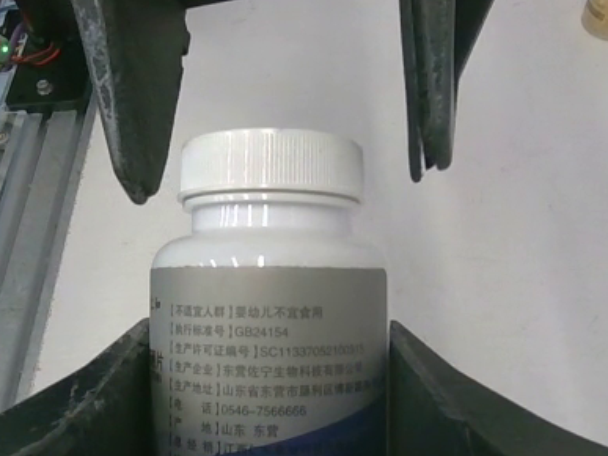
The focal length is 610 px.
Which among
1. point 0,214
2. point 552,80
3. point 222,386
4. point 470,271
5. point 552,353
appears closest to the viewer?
point 222,386

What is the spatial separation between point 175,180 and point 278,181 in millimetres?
342

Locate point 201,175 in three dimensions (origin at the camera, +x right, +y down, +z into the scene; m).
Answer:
(-0.019, -0.010, 0.116)

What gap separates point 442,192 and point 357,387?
1.066ft

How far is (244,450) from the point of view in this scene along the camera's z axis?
0.102 m

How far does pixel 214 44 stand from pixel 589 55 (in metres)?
0.301

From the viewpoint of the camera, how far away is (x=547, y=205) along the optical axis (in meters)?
0.408

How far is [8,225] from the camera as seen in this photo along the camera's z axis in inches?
17.12

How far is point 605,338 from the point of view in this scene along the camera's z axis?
0.351 m

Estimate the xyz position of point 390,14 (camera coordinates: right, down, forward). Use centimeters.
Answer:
(7.3, -18.1, 53.4)

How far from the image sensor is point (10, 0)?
1.927ft

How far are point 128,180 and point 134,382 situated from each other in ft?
0.149

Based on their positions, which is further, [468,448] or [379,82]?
[379,82]

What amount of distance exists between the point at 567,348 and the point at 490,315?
0.045 m

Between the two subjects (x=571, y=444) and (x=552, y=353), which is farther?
(x=552, y=353)

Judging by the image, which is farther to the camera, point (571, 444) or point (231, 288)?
point (231, 288)

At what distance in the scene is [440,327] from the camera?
1.185 feet

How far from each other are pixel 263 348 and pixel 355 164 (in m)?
0.041

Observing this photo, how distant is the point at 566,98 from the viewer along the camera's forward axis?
46.3 centimetres

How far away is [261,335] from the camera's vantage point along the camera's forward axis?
10.5cm

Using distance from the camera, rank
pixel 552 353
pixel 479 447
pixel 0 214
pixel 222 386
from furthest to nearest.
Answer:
1. pixel 0 214
2. pixel 552 353
3. pixel 222 386
4. pixel 479 447

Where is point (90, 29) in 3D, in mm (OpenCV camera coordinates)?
(-45, -42, 130)

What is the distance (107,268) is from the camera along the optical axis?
401 mm
